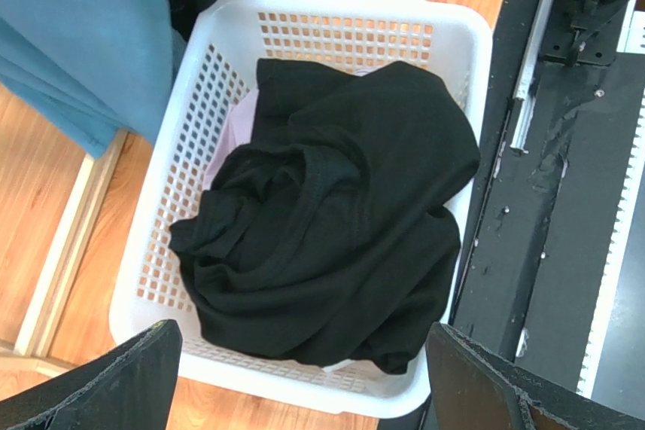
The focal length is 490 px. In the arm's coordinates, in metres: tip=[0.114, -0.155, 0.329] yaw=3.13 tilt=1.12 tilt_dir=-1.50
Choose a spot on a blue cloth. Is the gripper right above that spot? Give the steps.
Blue cloth: pixel (83, 55)
Spot straight below the gripper: (362, 374)
Error right in the image ≈ -0.234 m
Error up in the image ≈ 0.271 m
Image right, in the arm's axes = (cos(yaw), sin(yaw)) = (cos(3.13), sin(3.13)) = (-1.000, 0.012)
Image up, in the arm's axes = (-sin(yaw), cos(yaw)) = (-0.012, -1.000)
Move = error right × image right + error up × image up = -0.234 × (-1.000, 0.012) + 0.271 × (-0.012, -1.000) = (0.231, -0.274) m
Goal = tip + move = (0.114, -0.155) + (0.231, -0.274) = (0.345, -0.429) m
Distance to move = √(0.231² + (-0.274)²) = 0.358 m
Lined up (within 0.02 m)? 0.358 ≥ 0.02, so no
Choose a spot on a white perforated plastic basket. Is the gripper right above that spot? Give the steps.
White perforated plastic basket: pixel (354, 35)
Spot straight below the gripper: (362, 374)
Error right in the image ≈ 0.000 m
Error up in the image ≈ 0.310 m
Image right, in the arm's axes = (cos(yaw), sin(yaw)) = (cos(3.13), sin(3.13)) = (-1.000, 0.012)
Image up, in the arm's axes = (-sin(yaw), cos(yaw)) = (-0.012, -1.000)
Move = error right × image right + error up × image up = 0.000 × (-1.000, 0.012) + 0.310 × (-0.012, -1.000) = (-0.004, -0.310) m
Goal = tip + move = (0.114, -0.155) + (-0.004, -0.310) = (0.110, -0.465) m
Distance to move = √((-0.004)² + (-0.310)²) = 0.310 m
Lined up (within 0.02 m)? 0.310 ≥ 0.02, so no
